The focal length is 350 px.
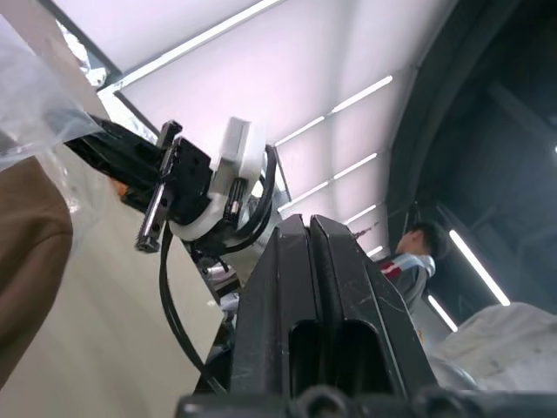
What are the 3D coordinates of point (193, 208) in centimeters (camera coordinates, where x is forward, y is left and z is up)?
(23.3, 5.7, 0.1)

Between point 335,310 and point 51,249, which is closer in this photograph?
point 335,310

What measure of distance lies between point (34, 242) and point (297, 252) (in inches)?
7.93

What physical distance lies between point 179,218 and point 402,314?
0.641 feet

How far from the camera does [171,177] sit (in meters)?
0.21

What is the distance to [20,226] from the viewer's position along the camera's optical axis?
19.9cm

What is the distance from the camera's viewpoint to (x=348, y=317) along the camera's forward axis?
0.06 metres

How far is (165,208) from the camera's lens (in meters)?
0.21

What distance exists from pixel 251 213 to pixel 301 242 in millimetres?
185

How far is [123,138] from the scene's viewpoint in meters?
0.20

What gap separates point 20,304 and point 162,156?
0.379ft

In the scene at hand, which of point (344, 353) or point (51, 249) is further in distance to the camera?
point (51, 249)

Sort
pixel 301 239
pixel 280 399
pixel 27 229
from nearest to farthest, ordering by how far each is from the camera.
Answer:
pixel 280 399 < pixel 301 239 < pixel 27 229

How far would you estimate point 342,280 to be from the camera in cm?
6.7

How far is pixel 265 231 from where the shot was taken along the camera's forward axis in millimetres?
263

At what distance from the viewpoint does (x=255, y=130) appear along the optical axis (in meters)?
0.23

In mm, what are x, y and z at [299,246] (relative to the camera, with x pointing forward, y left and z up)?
(75, -5, -8)

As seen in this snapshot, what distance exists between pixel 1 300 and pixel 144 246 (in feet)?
0.26

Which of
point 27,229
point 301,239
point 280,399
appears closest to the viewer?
point 280,399

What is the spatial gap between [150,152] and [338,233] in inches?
6.53

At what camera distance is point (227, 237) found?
251mm

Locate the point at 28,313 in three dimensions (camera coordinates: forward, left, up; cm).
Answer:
(19.3, 14.3, -5.9)
